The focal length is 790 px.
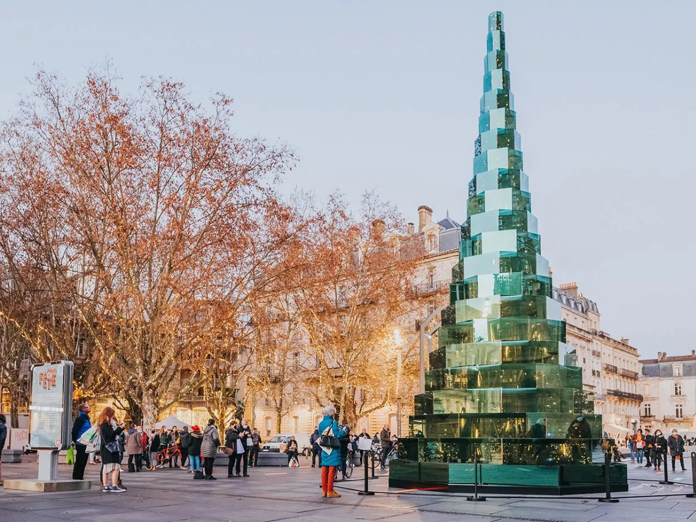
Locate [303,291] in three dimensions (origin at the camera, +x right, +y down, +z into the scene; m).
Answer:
(-2.09, 1.45, 36.90)

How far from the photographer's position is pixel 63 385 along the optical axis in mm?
14809

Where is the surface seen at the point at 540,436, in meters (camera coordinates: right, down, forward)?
(3.84, 3.51, 15.70)

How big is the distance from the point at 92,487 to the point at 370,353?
86.7 feet

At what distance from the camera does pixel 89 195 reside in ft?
86.6

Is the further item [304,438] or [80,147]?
[304,438]

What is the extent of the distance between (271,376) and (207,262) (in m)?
31.8

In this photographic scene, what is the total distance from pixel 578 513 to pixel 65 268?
2479cm

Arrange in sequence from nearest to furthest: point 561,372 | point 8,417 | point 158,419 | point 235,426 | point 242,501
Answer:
1. point 242,501
2. point 561,372
3. point 235,426
4. point 158,419
5. point 8,417

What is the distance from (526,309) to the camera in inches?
667

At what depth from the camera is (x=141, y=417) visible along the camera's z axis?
1232 inches

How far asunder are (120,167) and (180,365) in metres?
7.28

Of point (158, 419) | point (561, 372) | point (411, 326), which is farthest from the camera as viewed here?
point (411, 326)

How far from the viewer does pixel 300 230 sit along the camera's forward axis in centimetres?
2810

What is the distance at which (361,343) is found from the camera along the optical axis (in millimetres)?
38753

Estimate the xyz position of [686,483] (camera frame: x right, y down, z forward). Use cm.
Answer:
(809, 530, 1878)

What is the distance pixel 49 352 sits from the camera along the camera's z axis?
35.0m

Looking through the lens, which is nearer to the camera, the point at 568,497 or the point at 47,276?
the point at 568,497

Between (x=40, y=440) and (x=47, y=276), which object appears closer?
(x=40, y=440)

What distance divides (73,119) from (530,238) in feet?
53.8

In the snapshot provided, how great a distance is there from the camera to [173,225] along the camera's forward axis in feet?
84.3

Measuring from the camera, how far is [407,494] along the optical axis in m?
15.1

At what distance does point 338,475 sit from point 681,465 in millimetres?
12917
